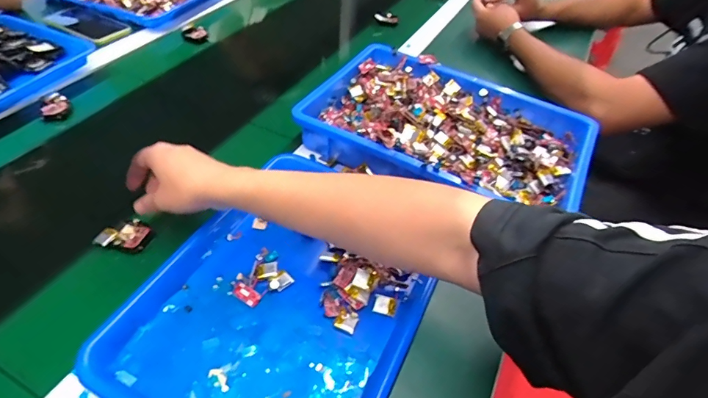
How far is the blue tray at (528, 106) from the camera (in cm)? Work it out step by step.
Edges: (291, 109), (585, 183)
True size ≈ 43.0 cm
Size in the image = √((585 - 291)² + (183 - 109)²) = 303 px
Focal length ≈ 420 px
Distance = focal length · true size / size in the image = 420 · 43.0 / 303 = 59.6 cm
